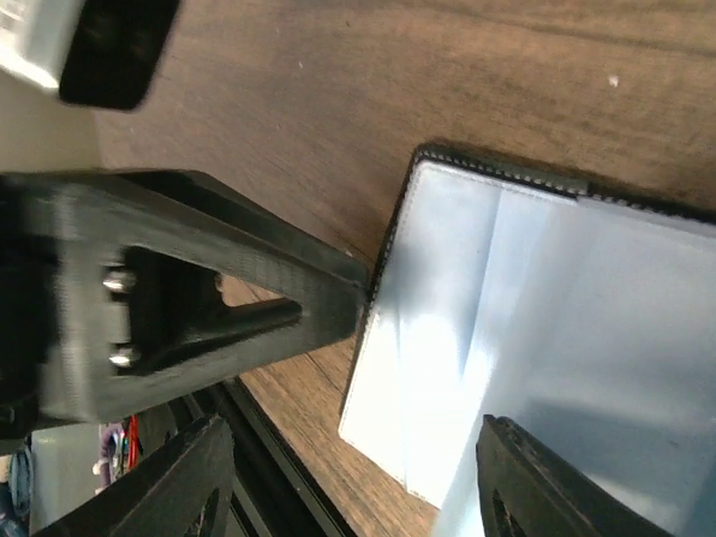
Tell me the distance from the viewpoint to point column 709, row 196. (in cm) Maybe 10 centimeters.
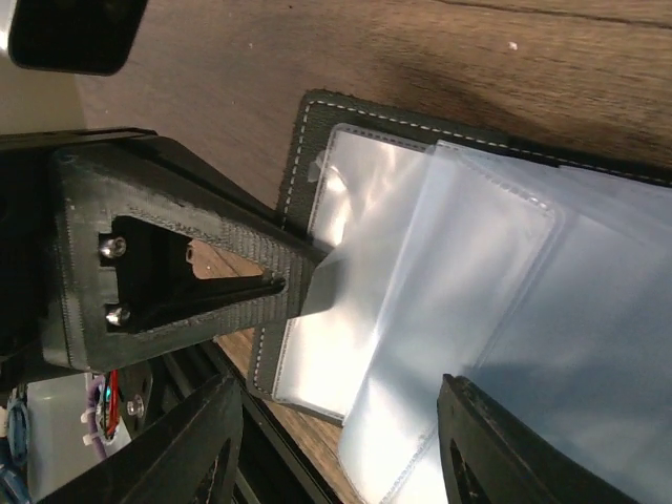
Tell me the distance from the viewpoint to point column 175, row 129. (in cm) Maybe 26 centimeters.
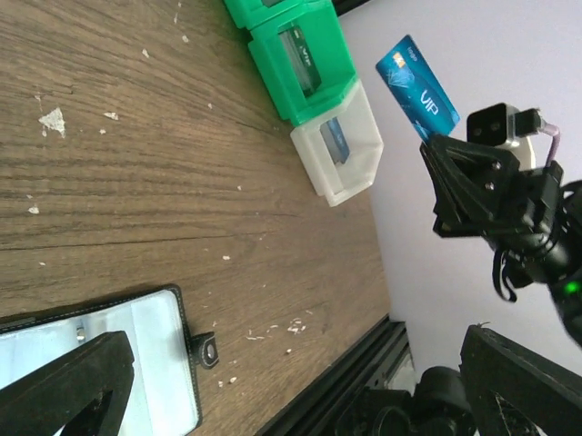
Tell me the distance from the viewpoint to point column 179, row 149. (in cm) Maybe 30 centimeters.
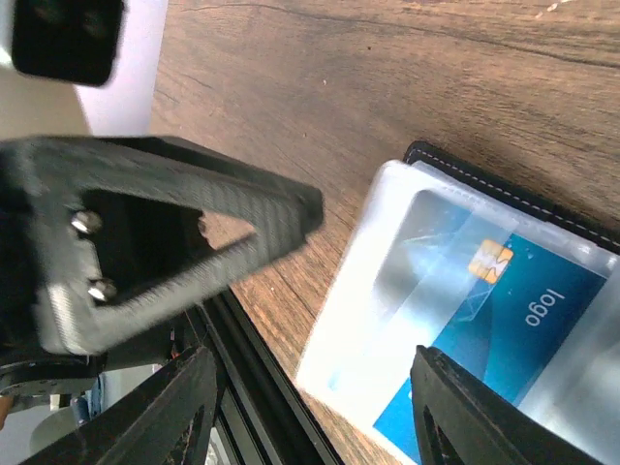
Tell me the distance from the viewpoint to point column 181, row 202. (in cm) Maybe 11 centimeters.
